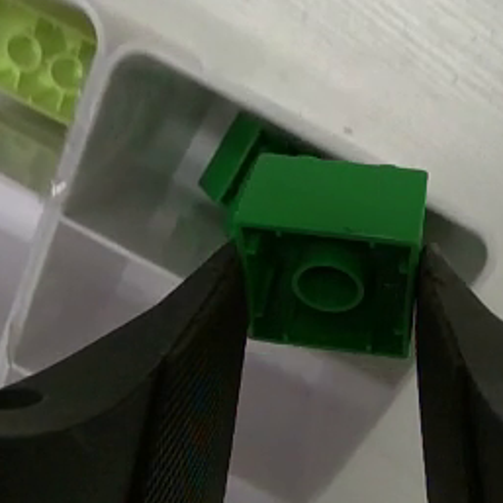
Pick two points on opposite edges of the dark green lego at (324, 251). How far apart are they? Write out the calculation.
Actual size ≈ 3.7 cm
Edge pixels: (314, 346), (335, 161)
Apparent size = √((335 - 314)² + (346 - 161)²) = 186 px
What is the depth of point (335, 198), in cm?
14.5
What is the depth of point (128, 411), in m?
0.07
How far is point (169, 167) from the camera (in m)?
0.27
